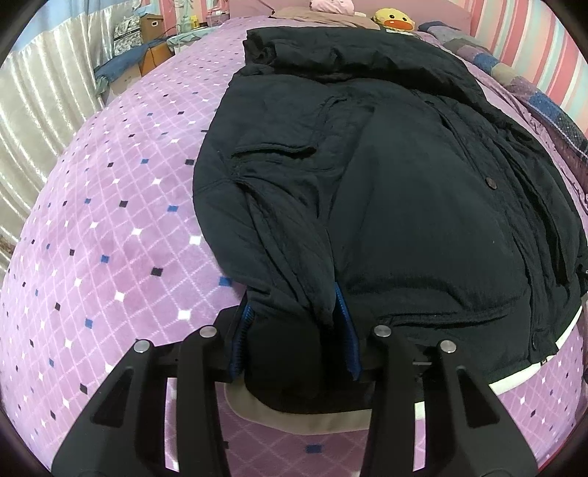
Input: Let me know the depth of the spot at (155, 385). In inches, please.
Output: 2.1
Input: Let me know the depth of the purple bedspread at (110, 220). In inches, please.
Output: 5.7
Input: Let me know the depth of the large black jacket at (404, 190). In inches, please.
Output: 4.4
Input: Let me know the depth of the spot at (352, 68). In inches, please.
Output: 9.4
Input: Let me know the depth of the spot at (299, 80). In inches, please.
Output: 8.7
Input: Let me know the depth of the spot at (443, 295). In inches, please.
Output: 3.8
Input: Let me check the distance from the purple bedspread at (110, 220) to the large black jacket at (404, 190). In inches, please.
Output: 8.5
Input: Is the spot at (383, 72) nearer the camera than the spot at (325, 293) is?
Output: no
